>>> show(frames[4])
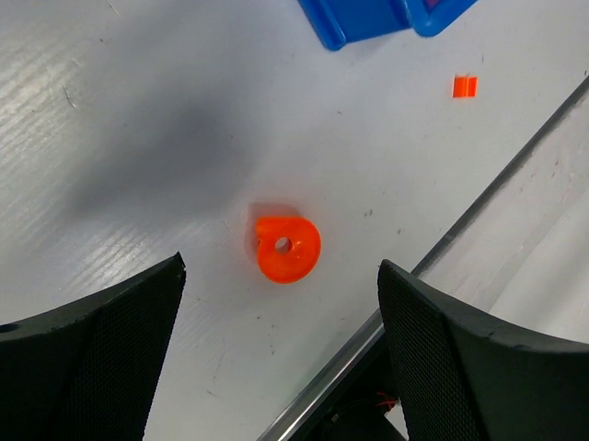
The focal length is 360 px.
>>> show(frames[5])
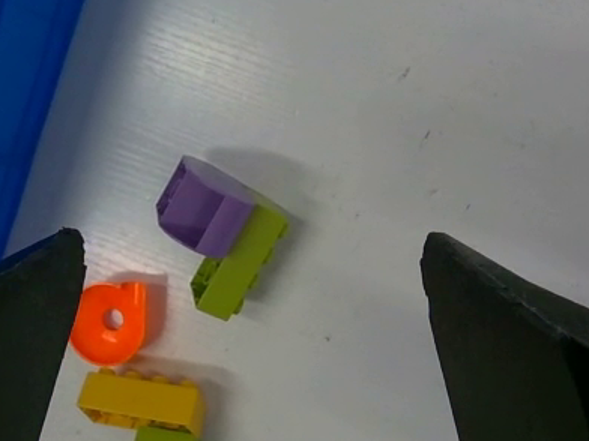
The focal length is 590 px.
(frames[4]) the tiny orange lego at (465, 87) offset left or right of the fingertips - right 14.6 cm
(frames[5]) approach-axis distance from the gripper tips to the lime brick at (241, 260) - 7.7 cm
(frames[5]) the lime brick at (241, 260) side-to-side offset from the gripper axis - left 1.1 cm
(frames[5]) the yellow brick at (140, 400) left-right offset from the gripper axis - left 6.6 cm
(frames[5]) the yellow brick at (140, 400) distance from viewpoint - 31.6 cm
